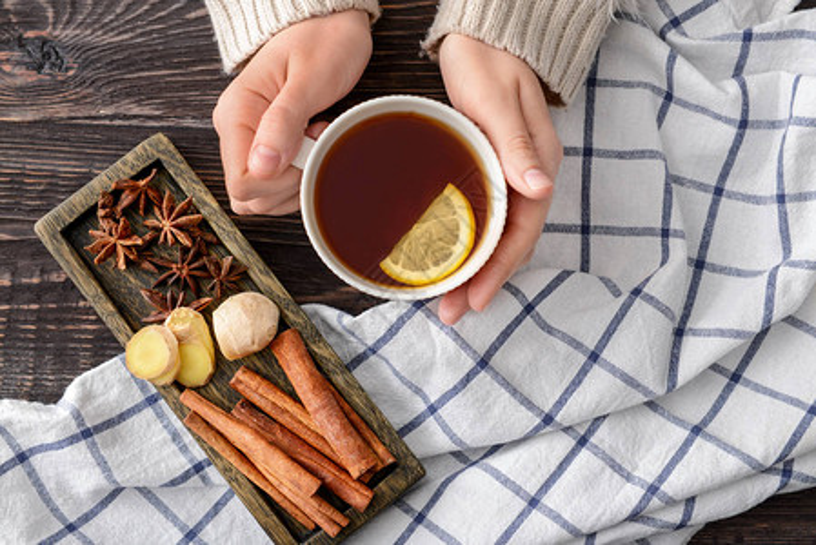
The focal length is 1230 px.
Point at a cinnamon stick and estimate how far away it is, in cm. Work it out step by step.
Location: (322, 404)
Endpoints: (278, 335), (364, 471)
Size in the image = √((364 − 278)² + (471 − 335)²) = 161 px
Physical size ≈ 8.3 cm
Distance from the camera = focal length × physical size / size in the image = 1230 × 8.3 / 161 = 63.4 cm
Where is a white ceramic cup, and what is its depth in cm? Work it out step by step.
Location: (455, 126)
Endpoints: (300, 148), (500, 233)
Size in the image = √((500 − 300)² + (233 − 148)²) = 217 px
Physical size ≈ 10.3 cm
Distance from the camera = focal length × physical size / size in the image = 1230 × 10.3 / 217 = 58.4 cm
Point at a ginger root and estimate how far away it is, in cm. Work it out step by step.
Location: (191, 347)
Endpoints: (184, 307), (200, 386)
Size in the image = √((200 − 184)² + (386 − 307)²) = 81 px
Physical size ≈ 4.2 cm
Distance from the camera = focal length × physical size / size in the image = 1230 × 4.2 / 81 = 63.8 cm
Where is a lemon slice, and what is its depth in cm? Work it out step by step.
Location: (435, 242)
Endpoints: (400, 280), (467, 202)
Size in the image = √((467 − 400)² + (280 − 202)²) = 103 px
Physical size ≈ 5.0 cm
Distance from the camera = focal length × physical size / size in the image = 1230 × 5.0 / 103 = 59.7 cm
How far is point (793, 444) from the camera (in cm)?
65.0
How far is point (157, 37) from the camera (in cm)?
68.8
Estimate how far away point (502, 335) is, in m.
0.661
